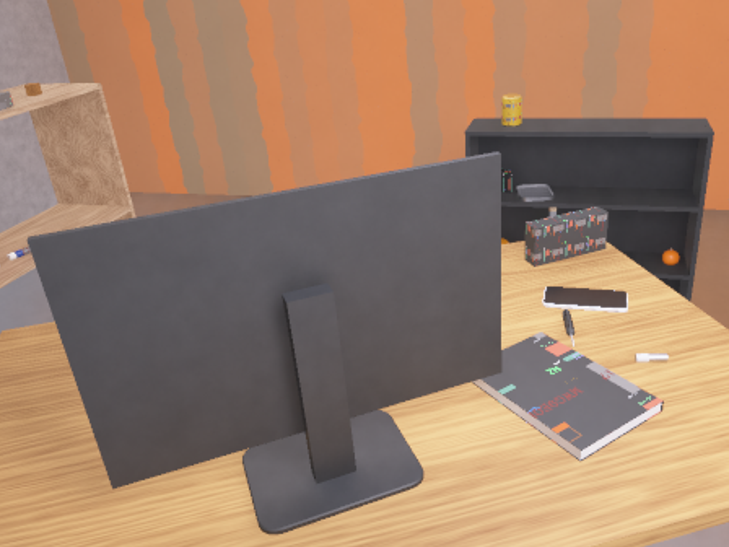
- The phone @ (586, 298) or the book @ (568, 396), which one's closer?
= book
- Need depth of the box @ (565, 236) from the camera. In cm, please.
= 139.6
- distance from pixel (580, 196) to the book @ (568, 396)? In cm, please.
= 173.8
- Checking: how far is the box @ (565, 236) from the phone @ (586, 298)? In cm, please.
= 19.8
